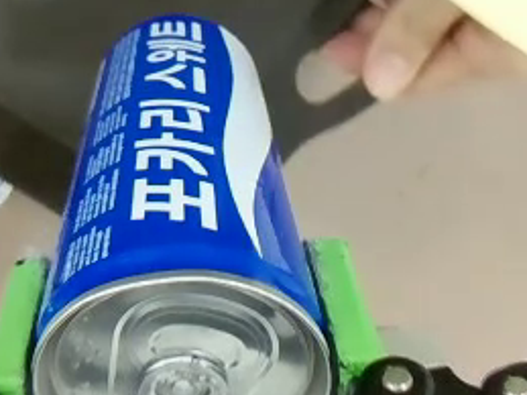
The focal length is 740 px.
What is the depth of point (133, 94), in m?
0.165
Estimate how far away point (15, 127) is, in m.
0.322
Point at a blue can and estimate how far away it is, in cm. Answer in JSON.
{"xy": [182, 353], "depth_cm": 11.3}
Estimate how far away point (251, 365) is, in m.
0.115
